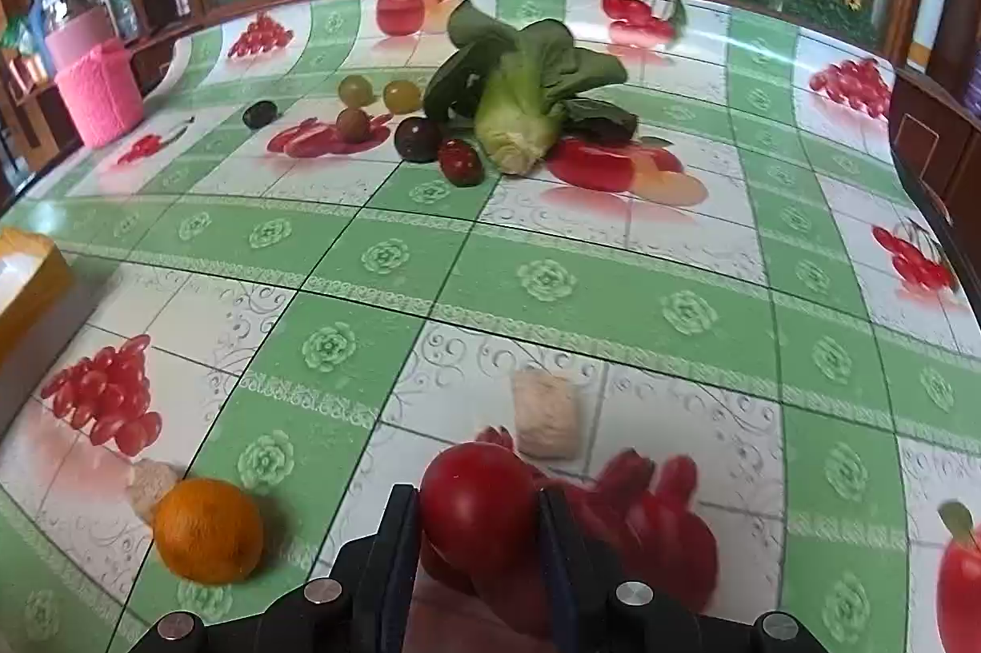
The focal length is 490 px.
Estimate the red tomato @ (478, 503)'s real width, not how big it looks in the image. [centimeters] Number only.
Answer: 2.6
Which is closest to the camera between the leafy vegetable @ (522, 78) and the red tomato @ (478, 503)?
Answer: red tomato
